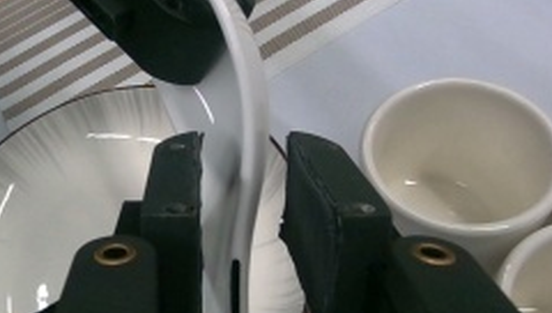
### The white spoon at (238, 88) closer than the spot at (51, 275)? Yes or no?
yes

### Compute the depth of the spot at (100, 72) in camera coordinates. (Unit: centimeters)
31.5 cm

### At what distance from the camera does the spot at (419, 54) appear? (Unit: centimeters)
29.1 cm

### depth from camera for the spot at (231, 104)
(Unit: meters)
0.109 m

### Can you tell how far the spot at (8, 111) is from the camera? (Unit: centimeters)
30.6 cm

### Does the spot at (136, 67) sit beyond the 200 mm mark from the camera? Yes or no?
yes

